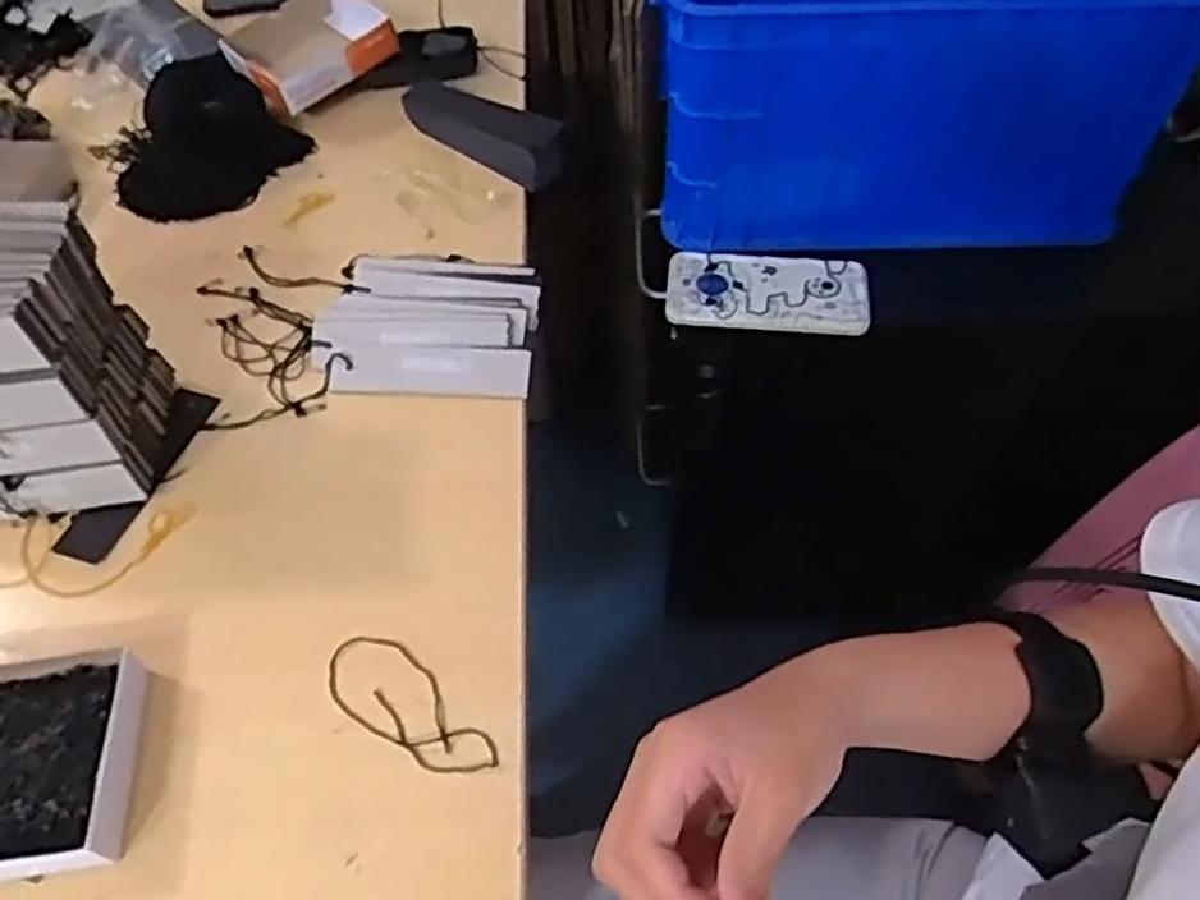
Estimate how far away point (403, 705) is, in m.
0.447
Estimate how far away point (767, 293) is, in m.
0.748
